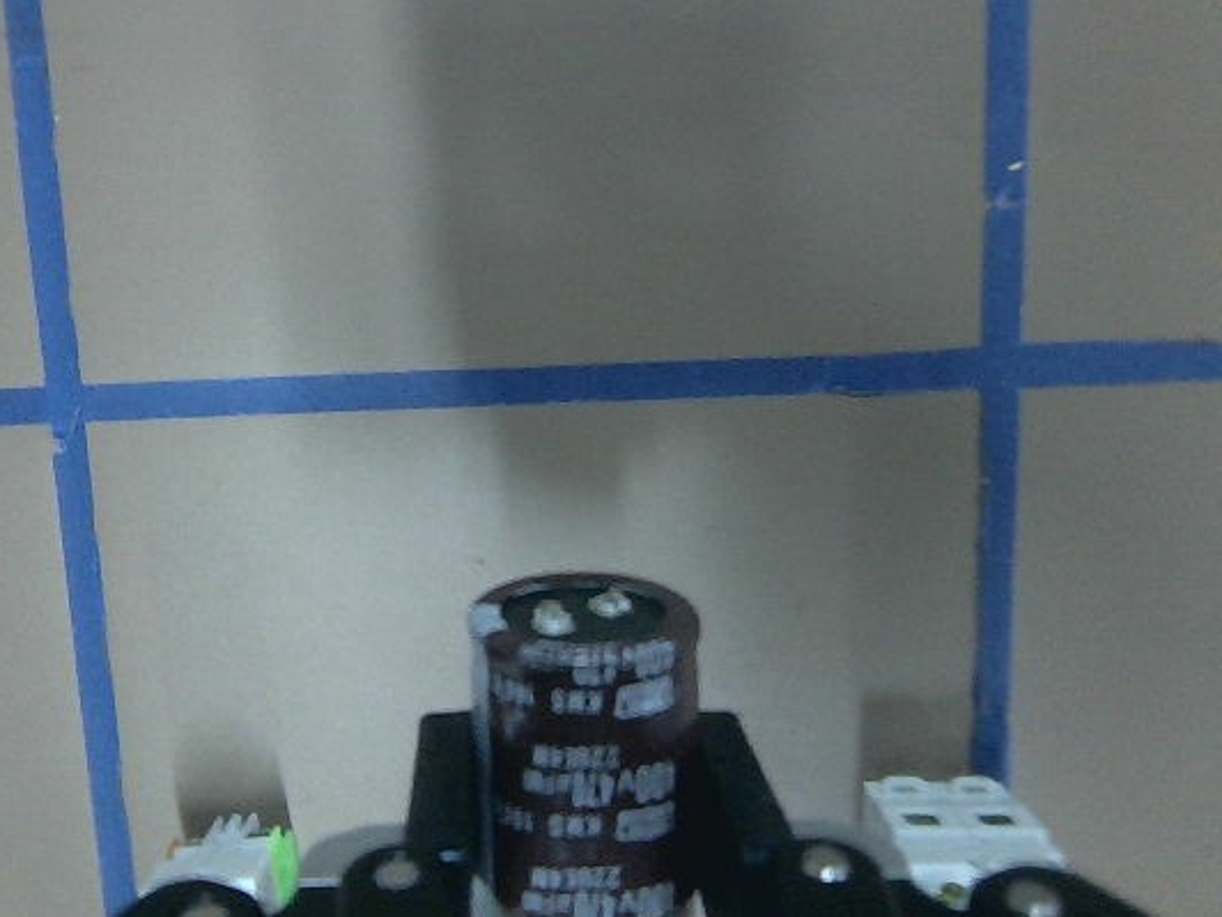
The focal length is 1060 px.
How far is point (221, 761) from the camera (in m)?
0.282
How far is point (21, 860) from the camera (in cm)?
29.0
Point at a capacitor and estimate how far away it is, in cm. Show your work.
Pixel: (586, 656)
Edge pixels: (478, 758), (687, 758)
Apparent size = 687 - 478 = 209 px
True size ~ 2.7 cm
Distance from the camera = focal length * true size / apparent size = 1060 * 2.7 / 209 = 13.7 cm
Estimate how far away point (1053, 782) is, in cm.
26.9
